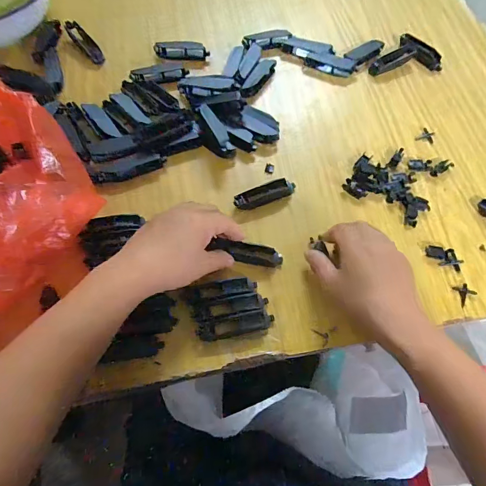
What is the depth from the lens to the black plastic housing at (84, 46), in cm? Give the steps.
Opposite edges: (64, 21), (103, 63)
Real size parallel to the image plane: about 7.8 cm
Apparent size = sqrt((103 - 64)^2 + (63 - 21)^2) = 57 px
Focal length: about 360 px
Distance = focal length * real size / apparent size = 360 * 7.8 / 57 = 49.3 cm
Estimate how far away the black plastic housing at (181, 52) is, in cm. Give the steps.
Opposite edges: (154, 50), (209, 52)
Real size parallel to the image plane: about 7.7 cm
Apparent size = sqrt((209 - 154)^2 + (52 - 50)^2) = 55 px
Distance = focal length * real size / apparent size = 360 * 7.7 / 55 = 50.4 cm
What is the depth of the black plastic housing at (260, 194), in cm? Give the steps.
Opposite edges: (234, 205), (293, 183)
Real size parallel to the image plane: about 7.2 cm
Apparent size = sqrt((293 - 234)^2 + (205 - 183)^2) = 63 px
Distance = focal length * real size / apparent size = 360 * 7.2 / 63 = 41.1 cm
